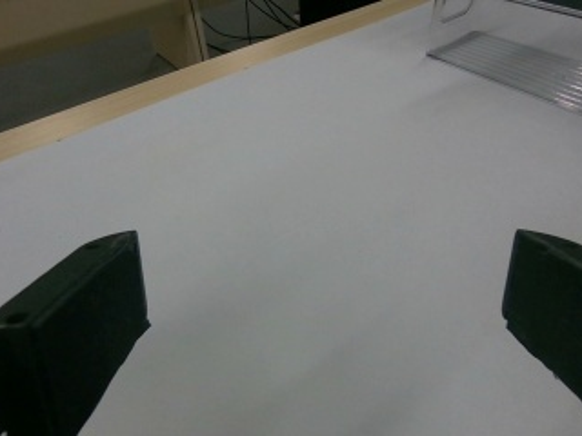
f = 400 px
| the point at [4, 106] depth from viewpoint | 68.6 inches |
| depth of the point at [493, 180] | 11.3 inches |
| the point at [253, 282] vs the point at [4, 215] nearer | the point at [253, 282] |
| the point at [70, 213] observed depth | 10.7 inches |
